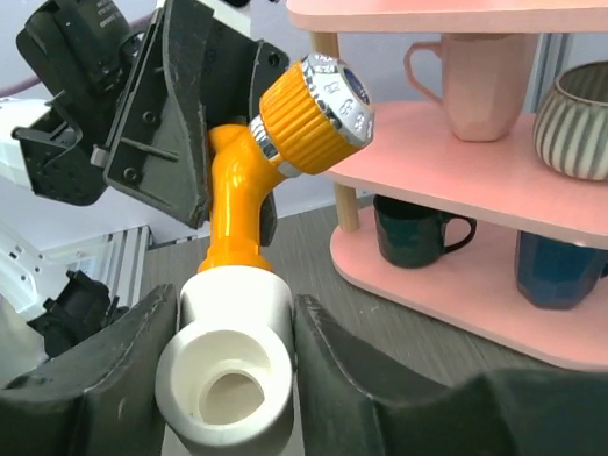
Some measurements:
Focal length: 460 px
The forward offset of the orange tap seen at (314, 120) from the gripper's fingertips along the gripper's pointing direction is 4.9 cm.
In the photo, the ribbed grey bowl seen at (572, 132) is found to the right of the gripper.
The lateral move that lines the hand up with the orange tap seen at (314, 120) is 2.7 cm right.
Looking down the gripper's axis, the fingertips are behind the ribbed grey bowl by 22.7 cm.
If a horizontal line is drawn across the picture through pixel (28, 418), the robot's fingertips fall above it.
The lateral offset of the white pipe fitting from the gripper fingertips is 0.2 cm left.
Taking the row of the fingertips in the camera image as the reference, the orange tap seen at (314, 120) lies above it.
